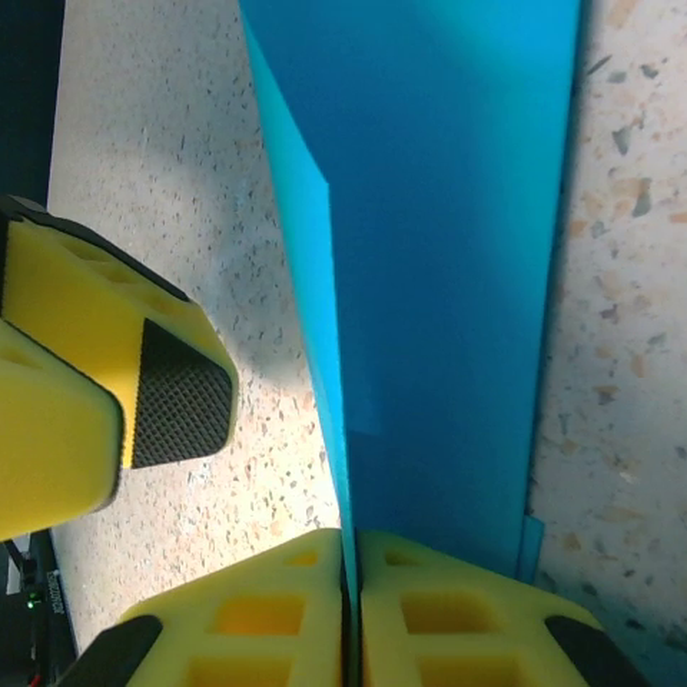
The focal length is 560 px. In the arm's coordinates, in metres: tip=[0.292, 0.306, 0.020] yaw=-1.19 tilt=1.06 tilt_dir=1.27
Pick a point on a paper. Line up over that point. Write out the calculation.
Paper: pixel (441, 258)
Spot straight below the gripper: (411, 546)
Error right in the image ≈ 0.014 m
Error up in the image ≈ 0.049 m
Image right, in the arm's axes = (cos(yaw), sin(yaw)) = (cos(-1.19), sin(-1.19)) = (0.372, -0.928)
Image up, in the arm's axes = (-sin(yaw), cos(yaw)) = (0.928, 0.372)
Move = error right · image right + error up · image up = 0.014 · (0.372, -0.928) + 0.049 · (0.928, 0.372) = (0.051, 0.005) m
New position = tip + move = (0.292, 0.306) + (0.051, 0.005) = (0.343, 0.311) m
Length of the move = √(0.051² + 0.005²) = 0.051 m
Already lined up (within 0.02 m)? 0.051 ≥ 0.02, so no
